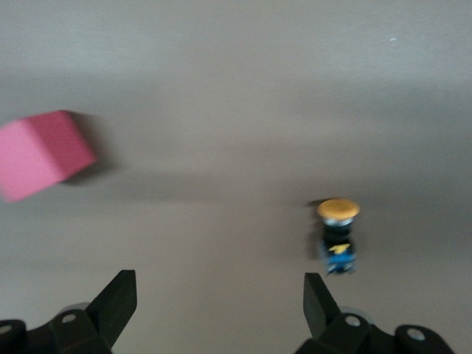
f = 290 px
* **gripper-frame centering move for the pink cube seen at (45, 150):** 15.5 cm left; 8.0 cm up
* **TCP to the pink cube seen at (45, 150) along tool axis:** 8.5 cm
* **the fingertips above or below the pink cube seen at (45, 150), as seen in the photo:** below
